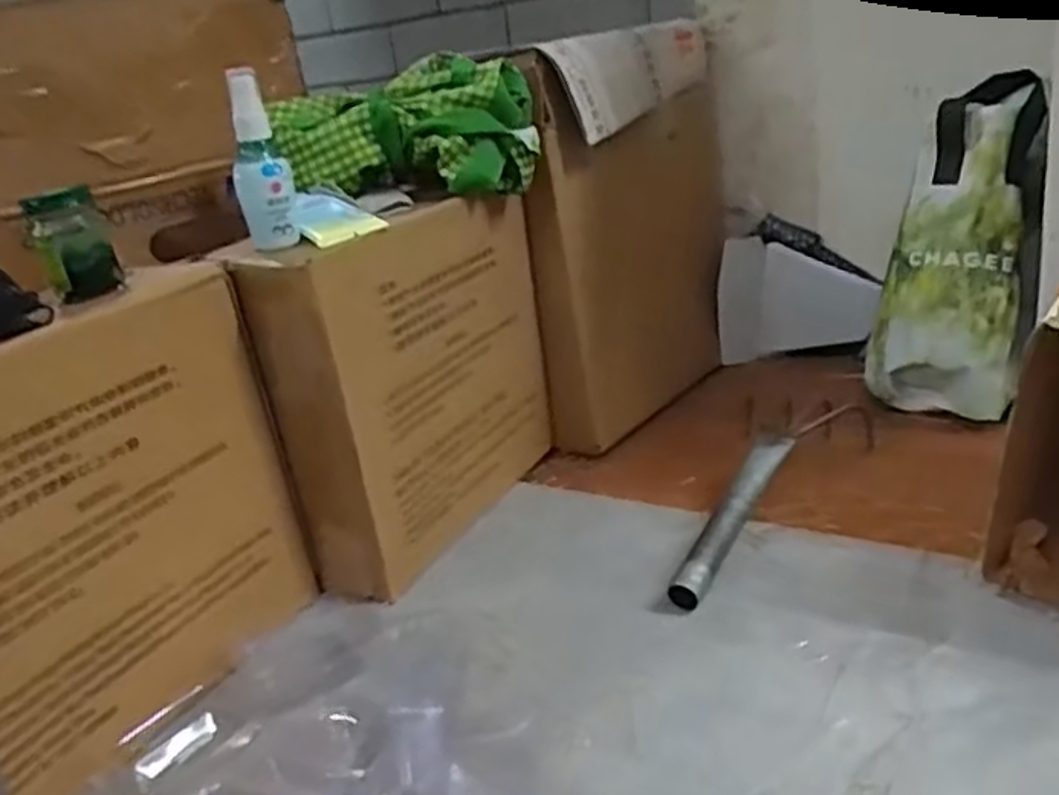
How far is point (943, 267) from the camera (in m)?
0.820
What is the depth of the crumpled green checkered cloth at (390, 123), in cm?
76.4
